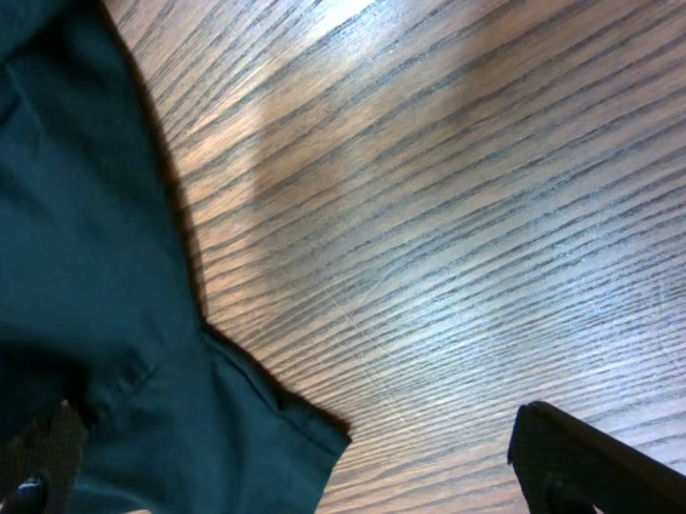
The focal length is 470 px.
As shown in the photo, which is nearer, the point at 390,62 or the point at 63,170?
the point at 390,62

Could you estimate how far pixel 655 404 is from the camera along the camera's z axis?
0.170 m

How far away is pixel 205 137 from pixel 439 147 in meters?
0.074

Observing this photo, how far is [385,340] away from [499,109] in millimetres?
89

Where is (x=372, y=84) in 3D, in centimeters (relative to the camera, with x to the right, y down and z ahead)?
(0.8, -4.9, 13.2)

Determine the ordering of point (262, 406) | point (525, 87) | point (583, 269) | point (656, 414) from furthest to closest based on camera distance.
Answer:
point (262, 406) → point (656, 414) → point (583, 269) → point (525, 87)

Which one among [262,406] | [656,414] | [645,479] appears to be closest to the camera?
[645,479]

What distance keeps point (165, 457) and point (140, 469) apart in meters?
0.019

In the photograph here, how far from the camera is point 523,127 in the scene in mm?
131

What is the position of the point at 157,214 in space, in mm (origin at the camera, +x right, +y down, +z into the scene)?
(-66, -15, 159)

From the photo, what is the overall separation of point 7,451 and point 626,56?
0.506 ft

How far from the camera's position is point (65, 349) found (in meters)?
0.198

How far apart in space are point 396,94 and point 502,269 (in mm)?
65

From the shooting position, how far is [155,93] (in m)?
0.143

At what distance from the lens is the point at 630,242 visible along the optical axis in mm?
143

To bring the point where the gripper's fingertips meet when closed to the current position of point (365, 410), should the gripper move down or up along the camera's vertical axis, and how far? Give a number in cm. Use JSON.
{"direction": "down", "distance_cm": 3.0}

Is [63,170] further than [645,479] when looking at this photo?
Yes

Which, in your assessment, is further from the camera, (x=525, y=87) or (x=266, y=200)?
(x=266, y=200)

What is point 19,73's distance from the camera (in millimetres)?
135

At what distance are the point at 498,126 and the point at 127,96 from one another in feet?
0.369

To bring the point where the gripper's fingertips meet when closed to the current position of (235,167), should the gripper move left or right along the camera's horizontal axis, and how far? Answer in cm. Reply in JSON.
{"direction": "left", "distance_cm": 2.6}

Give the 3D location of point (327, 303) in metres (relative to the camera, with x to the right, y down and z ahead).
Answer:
(-0.006, 0.017, 0.173)

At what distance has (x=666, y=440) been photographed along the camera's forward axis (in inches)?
6.97

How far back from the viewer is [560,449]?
83mm

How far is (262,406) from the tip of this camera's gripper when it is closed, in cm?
11.7

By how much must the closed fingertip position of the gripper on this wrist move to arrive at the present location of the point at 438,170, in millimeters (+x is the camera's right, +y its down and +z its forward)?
(38, -60, 47)

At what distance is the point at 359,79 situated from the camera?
0.132 m
